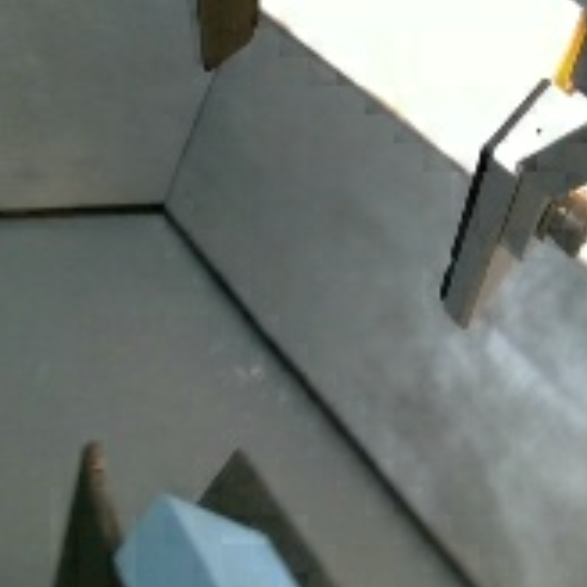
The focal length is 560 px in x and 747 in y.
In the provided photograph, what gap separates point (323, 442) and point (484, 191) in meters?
0.317

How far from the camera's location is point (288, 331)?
0.459m

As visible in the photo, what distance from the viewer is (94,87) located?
49.0cm

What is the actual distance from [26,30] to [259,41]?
0.245 metres

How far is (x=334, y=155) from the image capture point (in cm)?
52.1

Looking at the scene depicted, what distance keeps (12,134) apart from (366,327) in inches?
11.85

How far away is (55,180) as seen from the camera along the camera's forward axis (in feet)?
1.507

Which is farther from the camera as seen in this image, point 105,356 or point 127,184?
point 127,184

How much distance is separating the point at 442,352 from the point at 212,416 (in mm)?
175

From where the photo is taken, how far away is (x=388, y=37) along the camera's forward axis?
2.093 feet

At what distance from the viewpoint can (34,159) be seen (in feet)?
1.465

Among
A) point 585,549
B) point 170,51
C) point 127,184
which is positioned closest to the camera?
point 585,549

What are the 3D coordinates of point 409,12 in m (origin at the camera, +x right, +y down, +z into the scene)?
(0.132, -0.240, 0.625)

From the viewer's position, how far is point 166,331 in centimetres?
42.5

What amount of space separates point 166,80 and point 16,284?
9.13 inches

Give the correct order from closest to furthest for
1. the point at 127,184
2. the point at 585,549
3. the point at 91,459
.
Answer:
the point at 91,459 < the point at 585,549 < the point at 127,184

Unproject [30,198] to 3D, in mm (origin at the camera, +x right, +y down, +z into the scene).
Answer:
(-209, -57, 443)

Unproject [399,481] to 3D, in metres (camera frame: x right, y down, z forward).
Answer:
(0.074, 0.098, 0.396)

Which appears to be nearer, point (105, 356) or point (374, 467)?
point (105, 356)

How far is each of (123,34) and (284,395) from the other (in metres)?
0.296

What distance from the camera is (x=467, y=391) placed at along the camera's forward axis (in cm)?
41.0

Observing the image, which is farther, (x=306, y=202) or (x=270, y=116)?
(x=270, y=116)

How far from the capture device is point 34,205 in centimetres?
44.5
